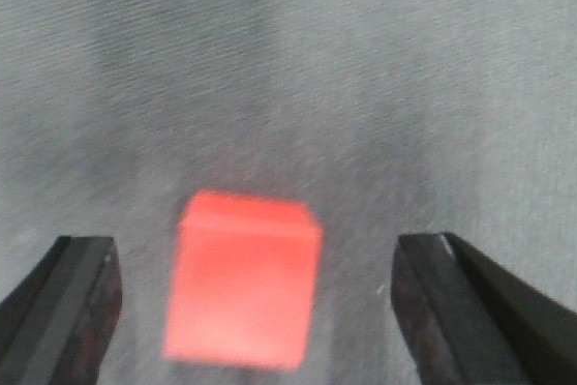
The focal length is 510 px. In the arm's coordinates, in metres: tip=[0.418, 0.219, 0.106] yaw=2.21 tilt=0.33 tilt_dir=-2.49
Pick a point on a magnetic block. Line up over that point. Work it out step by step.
Magnetic block: at (245, 269)
Spot straight below the gripper: (250, 244)
Gap right in the image ≈ -0.001 m
Gap up in the image ≈ -0.007 m
Image right, in the arm's axes = (cos(yaw), sin(yaw)) = (cos(2.21), sin(2.21)) = (-0.597, 0.803)
Image up, in the arm's axes = (-sin(yaw), cos(yaw)) = (-0.803, -0.597)
Move = gap right × image right + gap up × image up = -0.001 × (-0.597, 0.803) + (-0.007) × (-0.803, -0.597) = (0.006, 0.003) m
Target = tip + move = (0.418, 0.219) + (0.006, 0.003) = (0.424, 0.222) m
Distance to move = √(0.006² + 0.003²) = 0.007 m
Lined up before moving (within 0.02 m)? 0.007 < 0.02, so yes
